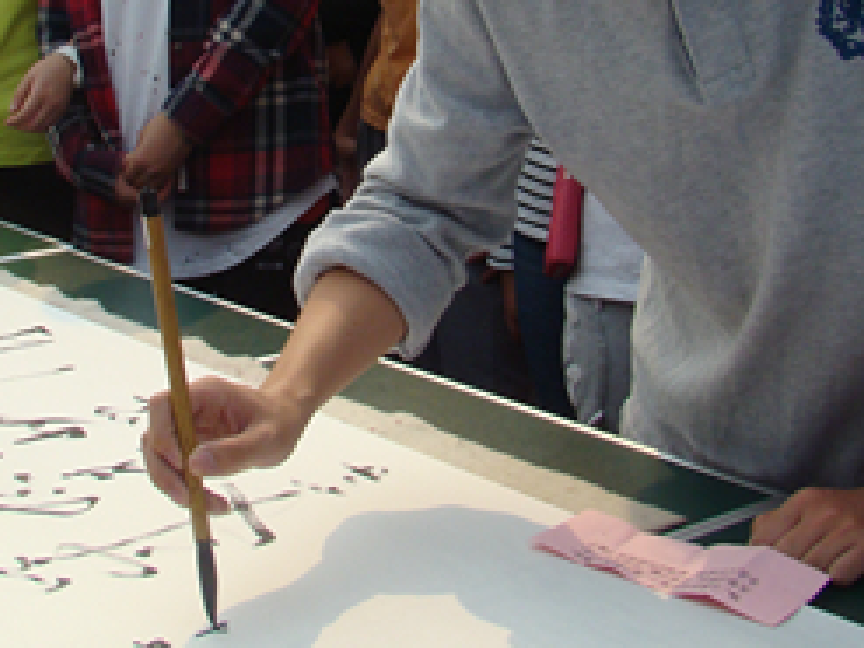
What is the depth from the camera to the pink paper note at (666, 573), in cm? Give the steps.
Edge pixels: (557, 524), (811, 599)
True size across the line of sight ≈ 17.4 cm
Apparent size = sqrt((811 - 557)^2 + (599 - 524)^2) = 265 px
Focal length ≈ 1600 px
Depth = focal length * true size / apparent size = 1600 * 17.4 / 265 = 105.1 cm
